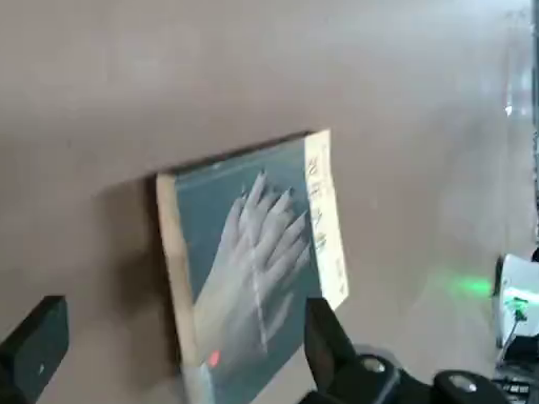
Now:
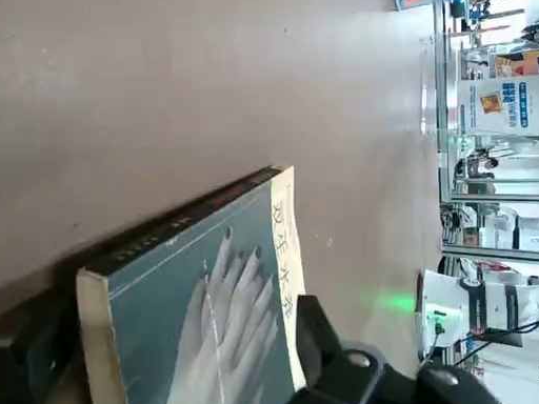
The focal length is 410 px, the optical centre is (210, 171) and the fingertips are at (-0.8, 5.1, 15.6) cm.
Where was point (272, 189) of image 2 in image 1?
[305, 147]
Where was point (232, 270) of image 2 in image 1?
[266, 199]
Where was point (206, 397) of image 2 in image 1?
[242, 280]
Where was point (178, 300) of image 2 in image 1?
[222, 206]
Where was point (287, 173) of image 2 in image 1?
[323, 135]
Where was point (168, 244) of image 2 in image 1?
[215, 167]
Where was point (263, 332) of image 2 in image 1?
[294, 254]
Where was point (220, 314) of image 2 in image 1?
[255, 225]
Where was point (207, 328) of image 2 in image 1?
[243, 232]
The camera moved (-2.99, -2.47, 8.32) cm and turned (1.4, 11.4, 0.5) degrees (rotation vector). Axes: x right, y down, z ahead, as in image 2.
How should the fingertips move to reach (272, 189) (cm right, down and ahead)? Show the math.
Match in image 1: (305, 147)
Lens distortion: small
Without the rotation = (305, 147) rotated by (-1.4, -11.4, -0.5) degrees = (222, 157)
Shift in x = 222 - 272 = -50 px
Pixels from centre = 222 - 210 = 12 px
Depth = (focal length * move right - pixels from centre * move ahead) / shift = (410 * (-2.99) - 12 * 8.32) / (-50) = (-1225.9 - 99.84) / (-50) = -1325.74 / (-50) = 26.5 cm
Right of the camera = (x - centre x) * depth / focal length = (272 - 210) * 26.5 / 410 = 4.0 cm
Down from the camera = (y - centre y) * depth / focal length = (189 - 171) * 26.5 / 410 = 1.2 cm
Offset = (right, down, depth) - fingertips = (4.0, 1.2, 26.5) - (-0.8, 5.1, 15.6) = (4.8, -3.9, 10.9) cm
Between the fingers? no
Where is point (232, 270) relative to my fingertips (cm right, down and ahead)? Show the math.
Match in image 1: (266, 199)
Lens distortion: small
Without the rotation = (266, 199) rotated by (-1.4, -11.4, -0.5) degrees = (184, 209)
Shift in y = 209 - 270 = -61 px
Pixels from centre = 209 - 171 = 38 px
Depth = (focal length * move down - pixels from centre * move ahead) / shift = (410 * (-2.47) - 38 * 8.32) / (-61) = (-1012.7 - 316.16) / (-61) = -1328.86 / (-61) = 21.8 cm
Right of the camera = (x - centre x) * depth / focal length = (232 - 210) * 21.8 / 410 = 1.2 cm
Down from the camera = (y - centre y) * depth / focal length = (270 - 171) * 21.8 / 410 = 5.3 cm
Offset = (right, down, depth) - fingertips = (1.2, 5.3, 21.8) - (-0.8, 5.1, 15.6) = (2.0, 0.2, 6.2) cm
Between the fingers? no
